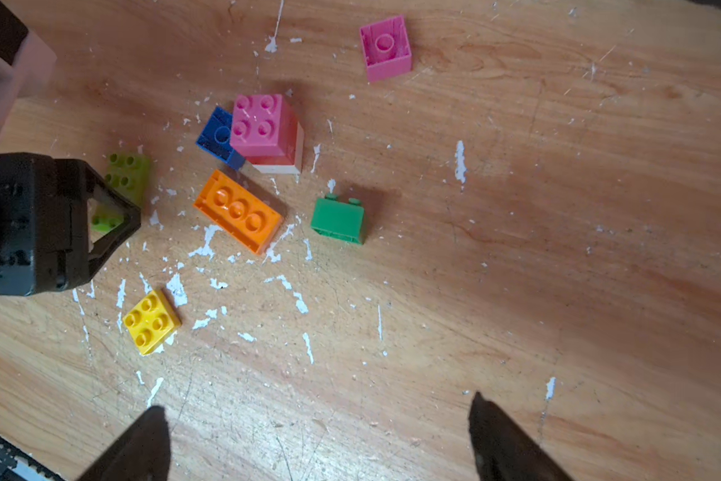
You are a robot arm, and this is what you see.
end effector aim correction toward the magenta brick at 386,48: right 4.6 centimeters; up 6.4 centimeters
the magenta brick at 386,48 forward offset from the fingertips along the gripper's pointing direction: 23.1 centimeters
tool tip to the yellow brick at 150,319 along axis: 14.8 centimeters
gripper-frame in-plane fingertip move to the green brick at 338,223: right 0.9 centimeters; down 2.5 centimeters
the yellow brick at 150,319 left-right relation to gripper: left
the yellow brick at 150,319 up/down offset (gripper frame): down 10.2 centimeters
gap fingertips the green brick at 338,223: 14.7 centimeters
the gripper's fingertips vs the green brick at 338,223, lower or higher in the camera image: lower
